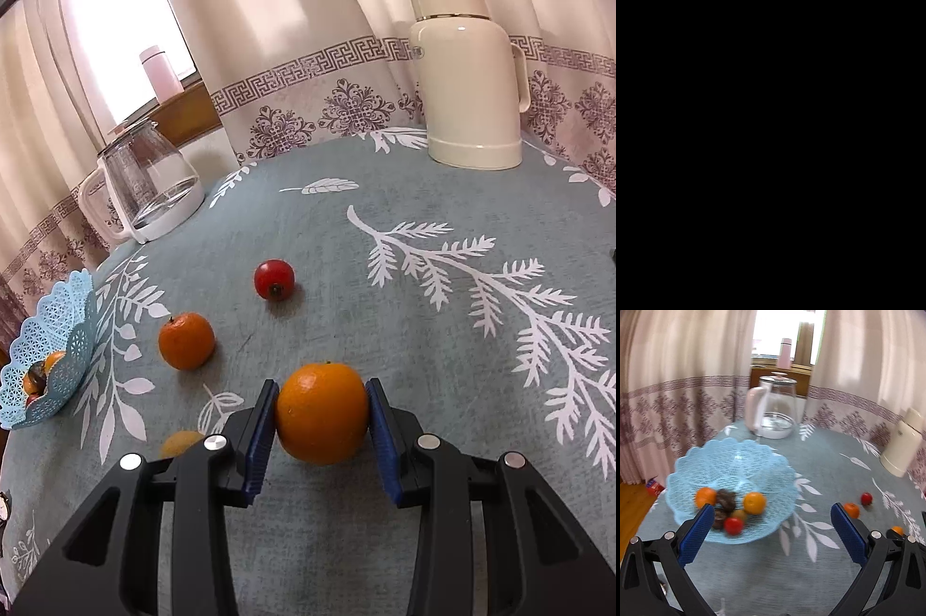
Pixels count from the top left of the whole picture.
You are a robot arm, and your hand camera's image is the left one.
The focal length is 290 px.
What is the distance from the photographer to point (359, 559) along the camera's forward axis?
82mm

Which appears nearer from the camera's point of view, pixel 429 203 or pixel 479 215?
pixel 479 215

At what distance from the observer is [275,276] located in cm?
19.4

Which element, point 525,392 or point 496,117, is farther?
point 496,117

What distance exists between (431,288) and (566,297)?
0.09 m

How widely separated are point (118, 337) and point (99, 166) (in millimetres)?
297

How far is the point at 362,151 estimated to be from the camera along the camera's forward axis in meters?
0.37

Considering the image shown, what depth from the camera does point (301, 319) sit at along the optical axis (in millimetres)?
185

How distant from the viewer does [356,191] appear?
11.02 inches

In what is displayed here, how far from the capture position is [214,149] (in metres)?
0.56

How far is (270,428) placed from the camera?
0.320ft

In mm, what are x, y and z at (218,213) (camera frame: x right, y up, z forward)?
(-123, 128, 372)

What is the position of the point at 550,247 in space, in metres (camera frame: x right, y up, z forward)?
(0.173, 0.044, 0.152)

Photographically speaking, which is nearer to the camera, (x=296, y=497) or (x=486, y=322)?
(x=296, y=497)

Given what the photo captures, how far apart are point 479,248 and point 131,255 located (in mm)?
477

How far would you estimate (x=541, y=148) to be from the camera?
257mm

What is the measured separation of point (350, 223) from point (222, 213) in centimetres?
20.9
